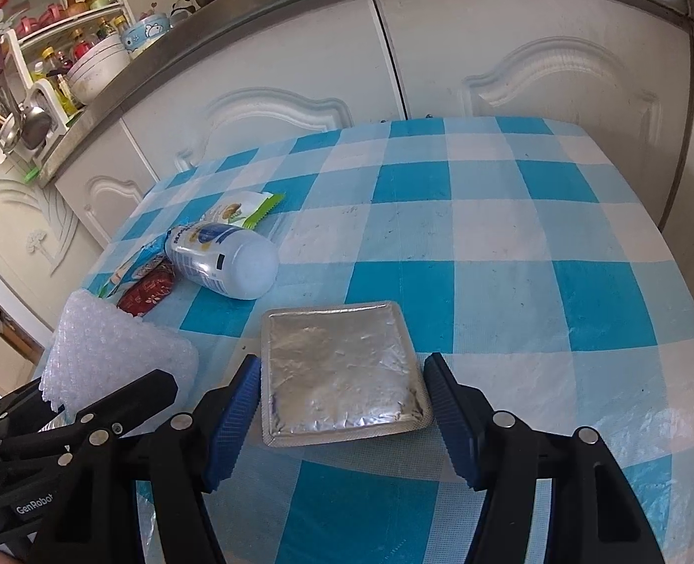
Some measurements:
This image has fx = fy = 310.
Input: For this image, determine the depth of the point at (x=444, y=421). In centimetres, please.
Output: The camera is 9.1 centimetres from the point at (x=444, y=421).
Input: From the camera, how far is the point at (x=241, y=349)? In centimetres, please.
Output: It's 16.1 centimetres away.
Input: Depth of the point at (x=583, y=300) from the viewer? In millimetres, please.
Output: Somewhere near 122 millimetres.
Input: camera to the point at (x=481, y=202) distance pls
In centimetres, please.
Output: The point at (x=481, y=202) sits about 18.6 centimetres away.
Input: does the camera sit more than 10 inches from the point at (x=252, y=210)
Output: No.
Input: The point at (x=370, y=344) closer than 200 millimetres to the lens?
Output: Yes.
